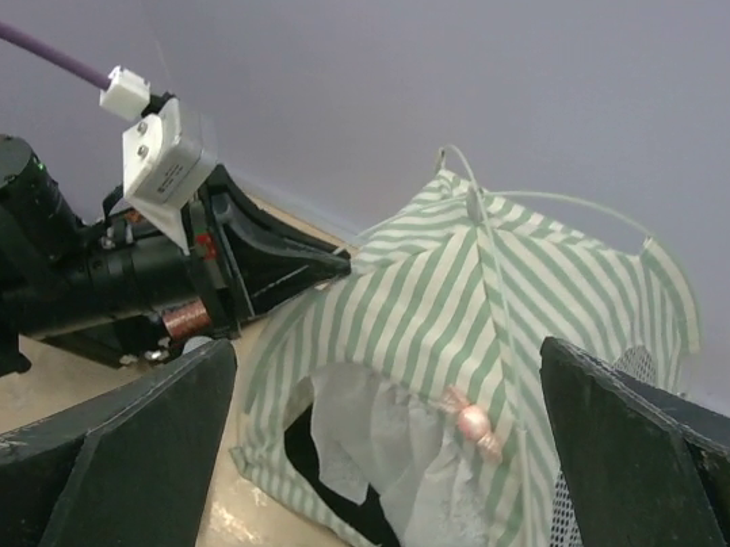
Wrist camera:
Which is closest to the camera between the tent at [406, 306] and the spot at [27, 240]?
The spot at [27, 240]
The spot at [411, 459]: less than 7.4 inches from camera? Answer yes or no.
No
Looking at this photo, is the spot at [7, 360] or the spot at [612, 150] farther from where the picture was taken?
The spot at [612, 150]
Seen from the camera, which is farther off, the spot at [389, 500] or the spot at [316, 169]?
The spot at [316, 169]
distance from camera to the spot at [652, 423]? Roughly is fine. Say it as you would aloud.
Three inches
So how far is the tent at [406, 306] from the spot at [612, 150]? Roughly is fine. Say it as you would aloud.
Eleven inches
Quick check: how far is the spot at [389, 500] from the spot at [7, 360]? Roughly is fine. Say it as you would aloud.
Thirteen inches
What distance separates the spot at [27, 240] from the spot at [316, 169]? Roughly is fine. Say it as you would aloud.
Twenty-two inches
